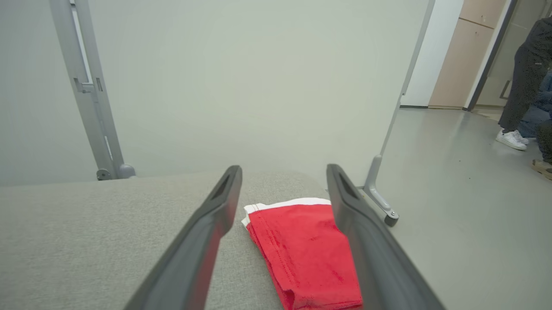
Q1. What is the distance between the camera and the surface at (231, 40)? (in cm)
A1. 60.8

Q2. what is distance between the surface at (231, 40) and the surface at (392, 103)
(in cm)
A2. 67.3

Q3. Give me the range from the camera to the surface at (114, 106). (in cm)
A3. 59.1

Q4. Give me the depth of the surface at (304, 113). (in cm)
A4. 77.8

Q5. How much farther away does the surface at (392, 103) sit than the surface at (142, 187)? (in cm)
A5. 48.9

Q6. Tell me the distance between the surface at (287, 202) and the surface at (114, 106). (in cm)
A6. 58.0

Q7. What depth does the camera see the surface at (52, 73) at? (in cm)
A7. 51.2

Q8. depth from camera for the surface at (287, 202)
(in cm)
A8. 32.5

